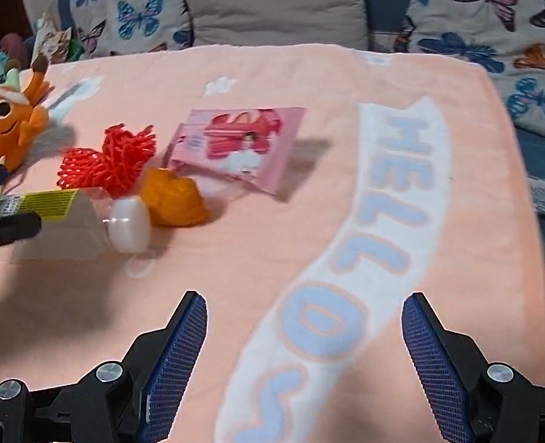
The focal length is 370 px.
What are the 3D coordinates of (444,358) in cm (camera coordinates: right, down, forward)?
(4.2, 3.5, 8.1)

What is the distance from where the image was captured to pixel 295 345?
219mm

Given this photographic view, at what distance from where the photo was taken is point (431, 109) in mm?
367

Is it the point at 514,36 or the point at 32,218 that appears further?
the point at 514,36

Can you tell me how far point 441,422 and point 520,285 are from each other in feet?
0.63

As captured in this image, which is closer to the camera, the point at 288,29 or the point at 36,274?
the point at 36,274

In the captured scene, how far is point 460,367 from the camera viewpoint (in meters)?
0.08

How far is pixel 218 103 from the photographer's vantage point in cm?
41.4

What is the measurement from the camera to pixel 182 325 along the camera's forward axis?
0.314 feet

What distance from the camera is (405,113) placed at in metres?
0.37

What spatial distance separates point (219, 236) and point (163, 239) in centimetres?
4.7

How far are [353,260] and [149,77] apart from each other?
16.23 inches

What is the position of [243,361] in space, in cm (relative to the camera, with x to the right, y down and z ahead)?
(-1.9, 8.6, 21.6)

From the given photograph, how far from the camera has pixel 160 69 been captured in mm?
507

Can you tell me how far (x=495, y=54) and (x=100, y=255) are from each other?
1058mm

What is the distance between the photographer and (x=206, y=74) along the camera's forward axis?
47.2cm

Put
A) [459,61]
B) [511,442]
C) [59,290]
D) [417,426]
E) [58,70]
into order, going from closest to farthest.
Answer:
[511,442], [417,426], [59,290], [459,61], [58,70]

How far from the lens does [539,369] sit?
0.570 ft

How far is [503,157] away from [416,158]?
9.1 centimetres

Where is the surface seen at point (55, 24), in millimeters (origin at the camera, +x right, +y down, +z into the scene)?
(-1061, -909, 1345)

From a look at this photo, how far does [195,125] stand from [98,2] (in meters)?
1.26

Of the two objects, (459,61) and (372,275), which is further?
(459,61)

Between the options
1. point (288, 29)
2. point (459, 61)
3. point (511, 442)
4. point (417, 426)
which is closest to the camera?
point (511, 442)
